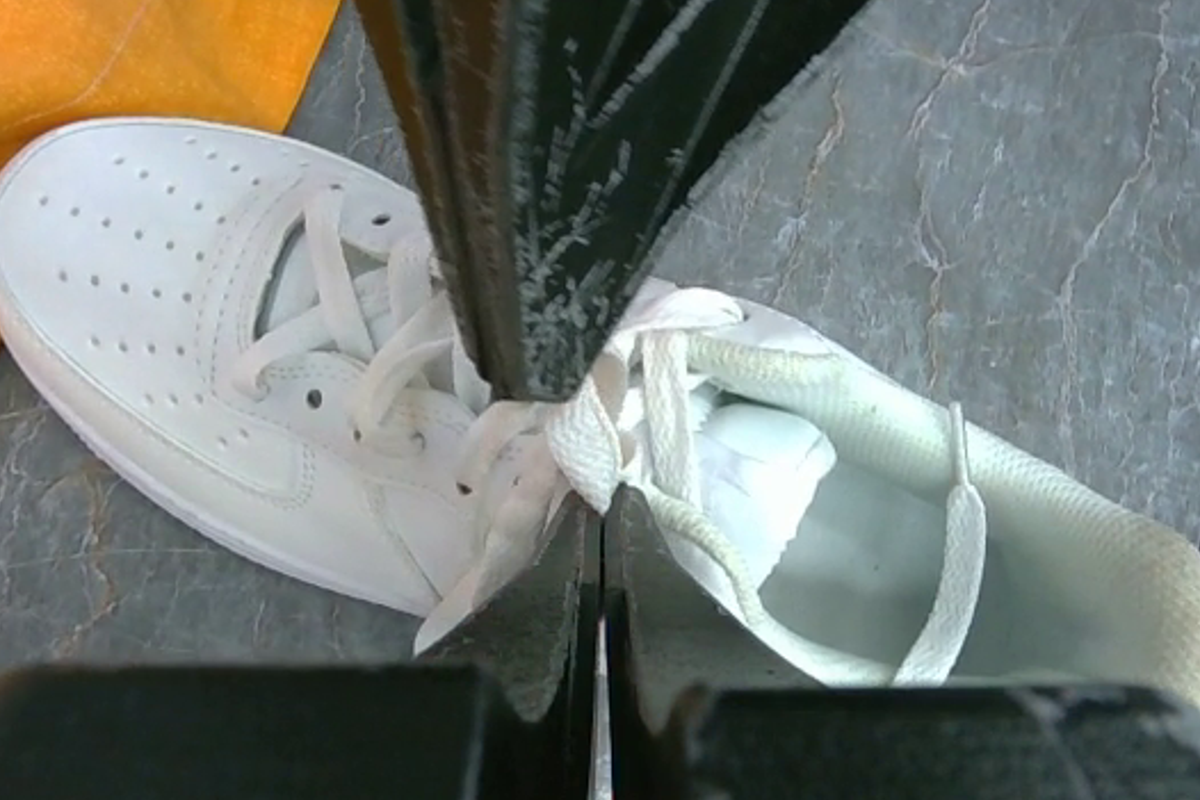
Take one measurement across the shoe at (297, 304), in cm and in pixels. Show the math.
Actual span ≈ 9.5 cm
Endpoints: (181, 519), (369, 172)
Span in pixels = √((369 − 181)² + (519 − 172)²) = 395 px
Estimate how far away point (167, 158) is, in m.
0.200
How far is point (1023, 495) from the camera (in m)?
0.183
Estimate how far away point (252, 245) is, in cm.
18.7
